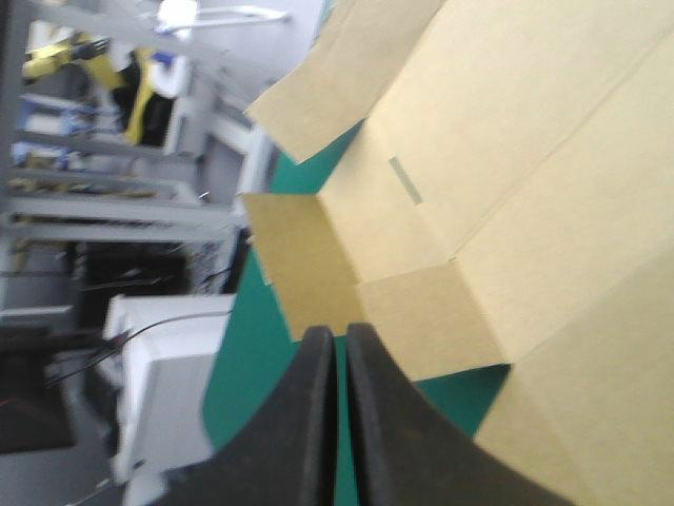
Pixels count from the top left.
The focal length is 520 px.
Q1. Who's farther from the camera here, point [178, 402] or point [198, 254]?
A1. Point [198, 254]

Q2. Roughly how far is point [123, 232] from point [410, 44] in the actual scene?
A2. 183.1 cm

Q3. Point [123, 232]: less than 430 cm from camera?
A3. Yes

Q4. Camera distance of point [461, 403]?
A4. 41.7 cm

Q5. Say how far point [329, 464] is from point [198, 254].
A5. 249.4 cm

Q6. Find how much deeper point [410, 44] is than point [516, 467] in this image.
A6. 11.8 cm

